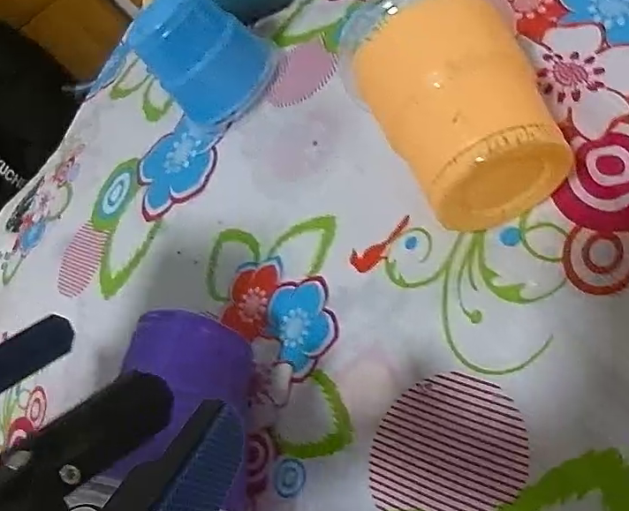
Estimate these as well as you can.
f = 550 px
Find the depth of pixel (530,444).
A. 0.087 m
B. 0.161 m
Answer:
B.
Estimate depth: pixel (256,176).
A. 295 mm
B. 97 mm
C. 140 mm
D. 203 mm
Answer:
A.
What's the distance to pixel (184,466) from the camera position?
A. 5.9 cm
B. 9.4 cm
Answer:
B.
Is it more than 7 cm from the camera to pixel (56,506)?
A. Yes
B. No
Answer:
A.
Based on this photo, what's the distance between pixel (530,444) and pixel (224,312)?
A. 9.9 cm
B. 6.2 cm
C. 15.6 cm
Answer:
C.
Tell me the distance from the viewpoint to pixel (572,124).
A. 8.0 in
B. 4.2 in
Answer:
A.
